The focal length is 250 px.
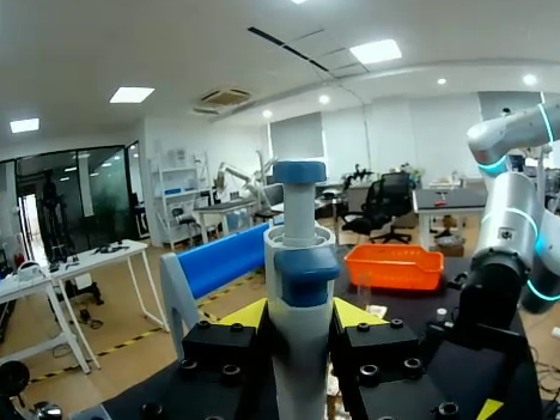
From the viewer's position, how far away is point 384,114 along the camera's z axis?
4.78 meters

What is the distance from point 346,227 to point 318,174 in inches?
104.16

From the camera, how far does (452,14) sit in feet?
5.05

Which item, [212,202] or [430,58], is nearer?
[430,58]

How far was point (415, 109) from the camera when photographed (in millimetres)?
4446

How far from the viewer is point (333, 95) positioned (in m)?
4.41

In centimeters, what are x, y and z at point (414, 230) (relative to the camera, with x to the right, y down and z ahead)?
(209.0, 32.6, 356.7)

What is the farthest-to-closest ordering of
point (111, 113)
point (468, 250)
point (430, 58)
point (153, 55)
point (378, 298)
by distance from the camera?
1. point (111, 113)
2. point (430, 58)
3. point (468, 250)
4. point (153, 55)
5. point (378, 298)

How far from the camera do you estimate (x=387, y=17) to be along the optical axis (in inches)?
73.03

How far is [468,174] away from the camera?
161.17 inches

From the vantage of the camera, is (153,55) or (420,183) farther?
(420,183)

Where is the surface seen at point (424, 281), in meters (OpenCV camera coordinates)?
(0.397, 0.203, 0.605)

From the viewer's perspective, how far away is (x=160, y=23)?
5.453 feet

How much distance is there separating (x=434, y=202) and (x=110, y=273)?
169.01 inches

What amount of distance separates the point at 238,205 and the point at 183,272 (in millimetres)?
3229

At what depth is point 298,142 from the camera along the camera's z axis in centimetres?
622.8

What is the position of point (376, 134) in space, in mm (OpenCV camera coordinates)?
(2041, -1616, 4989)

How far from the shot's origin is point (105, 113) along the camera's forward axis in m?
3.48

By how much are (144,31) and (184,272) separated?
252.7 centimetres

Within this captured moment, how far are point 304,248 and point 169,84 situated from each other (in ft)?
12.81

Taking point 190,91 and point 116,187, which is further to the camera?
point 116,187

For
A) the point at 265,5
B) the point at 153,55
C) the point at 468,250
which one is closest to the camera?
the point at 265,5

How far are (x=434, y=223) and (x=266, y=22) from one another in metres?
3.70
